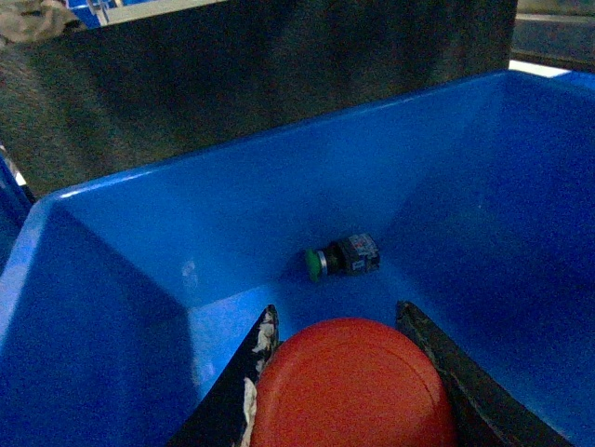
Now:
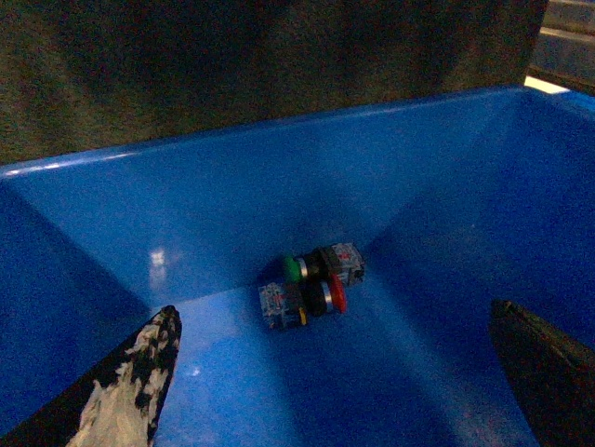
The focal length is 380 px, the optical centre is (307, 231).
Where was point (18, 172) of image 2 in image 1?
[69, 195]
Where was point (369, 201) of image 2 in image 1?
[376, 192]
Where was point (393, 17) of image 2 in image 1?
[377, 23]
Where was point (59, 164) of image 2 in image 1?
[100, 184]
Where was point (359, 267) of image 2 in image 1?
[374, 254]
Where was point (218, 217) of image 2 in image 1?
[241, 219]
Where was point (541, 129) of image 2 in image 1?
[528, 107]
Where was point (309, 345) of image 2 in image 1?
hidden
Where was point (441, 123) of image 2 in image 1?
[433, 112]
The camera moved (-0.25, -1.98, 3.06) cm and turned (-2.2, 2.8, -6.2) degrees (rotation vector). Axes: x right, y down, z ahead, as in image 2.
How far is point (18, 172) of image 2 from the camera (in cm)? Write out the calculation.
Match in image 1: (69, 195)
Lens distortion: small
Without the rotation = (69, 195) rotated by (2.2, -2.8, 6.2) degrees = (47, 151)
Parallax in x = 47 - 18 = 29 px
Pixels from centre = 47 - 307 = -260 px
Depth = (focal length * move right - pixels from centre * move ahead) / parallax = (380 * (-0.25) - (-260) * 3.06) / 29 = (-95 - (-795.6)) / 29 = 700.6 / 29 = 24.2 cm
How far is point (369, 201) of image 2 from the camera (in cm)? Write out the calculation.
Match in image 1: (376, 192)
Lens distortion: small
Without the rotation = (376, 192) rotated by (2.2, -2.8, 6.2) degrees = (362, 184)
Parallax in y = 184 - 201 = -17 px
Pixels from centre = 184 - 231 = -47 px
Depth = (focal length * move down - pixels from centre * move ahead) / parallax = (380 * (-1.98) - (-47) * 3.06) / (-17) = (-752.4 - (-143.82)) / (-17) = -608.58 / (-17) = 35.8 cm
